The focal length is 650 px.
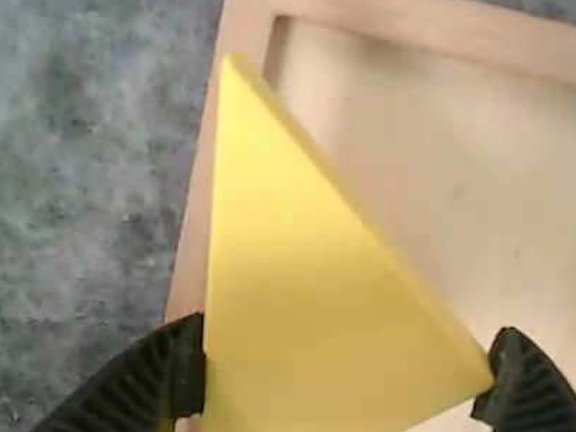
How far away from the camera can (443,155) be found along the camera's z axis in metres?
0.140

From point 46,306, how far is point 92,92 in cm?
5.4

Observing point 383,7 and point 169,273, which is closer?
point 383,7

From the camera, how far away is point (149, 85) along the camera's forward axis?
0.140 m

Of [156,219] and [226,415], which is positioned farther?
[156,219]

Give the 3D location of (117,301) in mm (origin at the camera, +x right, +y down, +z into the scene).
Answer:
(-41, 21, 156)

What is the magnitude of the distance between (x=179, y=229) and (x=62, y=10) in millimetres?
53

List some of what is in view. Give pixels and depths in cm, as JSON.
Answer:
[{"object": "yellow triangle", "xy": [299, 365], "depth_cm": 11.2}, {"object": "wooden tray", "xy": [442, 19], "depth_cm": 13.1}]

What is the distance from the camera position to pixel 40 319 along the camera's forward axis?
0.518 feet

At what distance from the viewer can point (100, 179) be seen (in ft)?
0.482

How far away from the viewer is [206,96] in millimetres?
137

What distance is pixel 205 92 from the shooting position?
140 millimetres

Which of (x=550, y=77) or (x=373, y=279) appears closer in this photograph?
(x=373, y=279)

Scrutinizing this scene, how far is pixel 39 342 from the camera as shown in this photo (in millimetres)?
160

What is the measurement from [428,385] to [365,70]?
0.212 feet

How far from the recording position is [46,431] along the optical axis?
89 mm

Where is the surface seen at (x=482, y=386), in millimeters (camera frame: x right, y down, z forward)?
(32, 28, 109)
